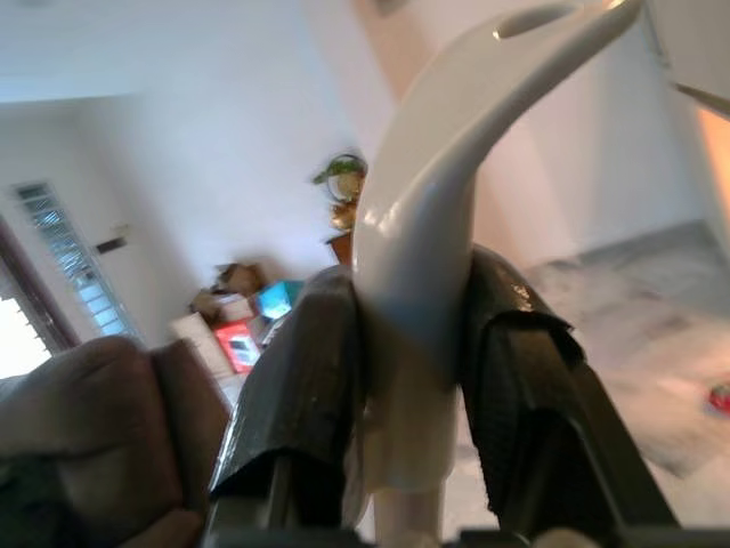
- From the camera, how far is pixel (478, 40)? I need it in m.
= 0.069
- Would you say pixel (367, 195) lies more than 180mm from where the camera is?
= No
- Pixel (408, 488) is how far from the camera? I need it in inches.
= 3.8
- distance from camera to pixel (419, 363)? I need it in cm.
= 8.1
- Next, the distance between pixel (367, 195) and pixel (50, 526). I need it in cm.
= 107.2
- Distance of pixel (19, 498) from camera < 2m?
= Yes
